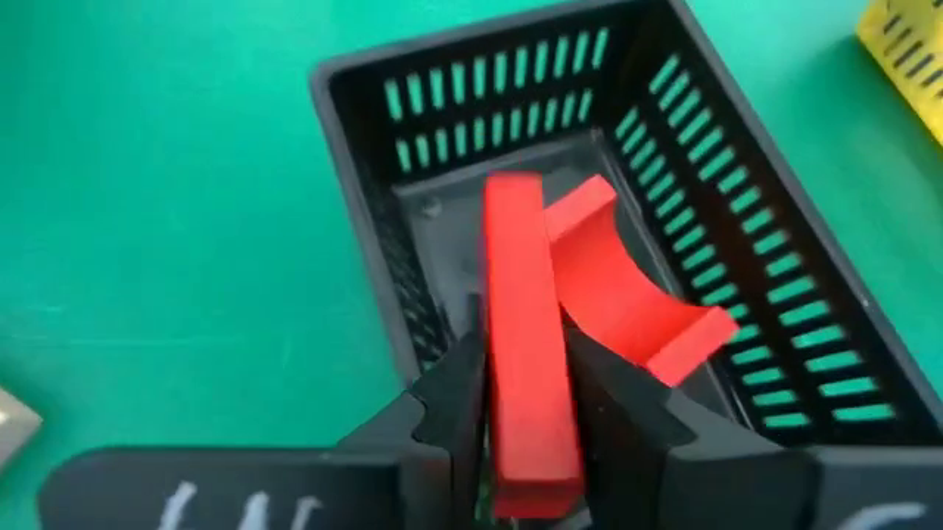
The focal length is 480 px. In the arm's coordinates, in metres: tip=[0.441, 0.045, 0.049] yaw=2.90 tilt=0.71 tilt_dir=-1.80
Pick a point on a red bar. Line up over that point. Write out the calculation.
Red bar: at (526, 370)
Spot straight below the gripper: (519, 349)
Error right in the picture ≈ -0.001 m
Error up in the picture ≈ -0.008 m
Picture right, in the arm's axes = (cos(yaw), sin(yaw)) = (cos(2.90), sin(2.90)) = (-0.971, 0.239)
Picture up, in the arm's axes = (-sin(yaw), cos(yaw)) = (-0.239, -0.971)
Move = error right × picture right + error up × picture up = -0.001 × (-0.971, 0.239) + (-0.008) × (-0.239, -0.971) = (0.003, 0.008) m
New position = tip + move = (0.441, 0.045) + (0.003, 0.008) = (0.444, 0.053) m
Length of the move = √(0.003² + 0.008²) = 0.009 m
Lined up before the move (within 0.02 m)? 0.009 < 0.02, so yes
